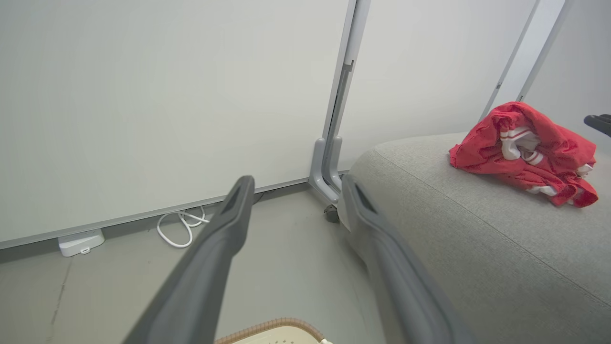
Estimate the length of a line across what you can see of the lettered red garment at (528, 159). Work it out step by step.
Actual size: about 12.9 cm
Endpoints: (518, 188), (545, 116)
Size in pixels = sqrt((545 - 518)^2 + (188 - 116)^2) = 77 px
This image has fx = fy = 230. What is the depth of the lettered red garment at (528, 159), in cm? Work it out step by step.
Depth = focal length * actual size / size in pixels = 230 * 12.9 / 77 = 38.5 cm
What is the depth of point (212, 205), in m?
0.806
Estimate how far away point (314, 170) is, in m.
0.884
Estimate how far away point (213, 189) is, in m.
0.705
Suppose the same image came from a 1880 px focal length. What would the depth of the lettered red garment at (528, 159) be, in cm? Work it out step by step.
Depth = focal length * actual size / size in pixels = 1880 * 12.9 / 77 = 315.0 cm
